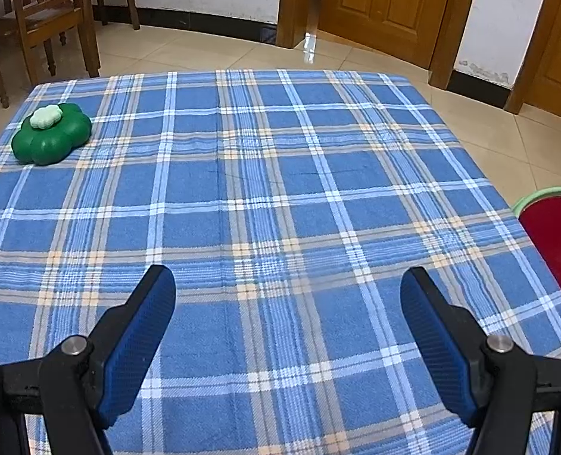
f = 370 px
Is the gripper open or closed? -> The gripper is open.
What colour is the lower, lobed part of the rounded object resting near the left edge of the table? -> The lower, lobed part of the object is dark green.
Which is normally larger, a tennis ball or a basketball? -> A basketball is normally larger than a tennis ball.
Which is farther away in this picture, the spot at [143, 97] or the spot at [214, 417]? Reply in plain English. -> The spot at [143, 97] lies farther out.
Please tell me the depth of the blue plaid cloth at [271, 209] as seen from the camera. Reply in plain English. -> The camera is 30.6 cm from the blue plaid cloth at [271, 209].
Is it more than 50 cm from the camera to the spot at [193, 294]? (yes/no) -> no
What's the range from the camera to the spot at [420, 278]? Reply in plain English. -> Looks like 10.1 cm.
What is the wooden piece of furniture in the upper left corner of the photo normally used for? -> Sitting on
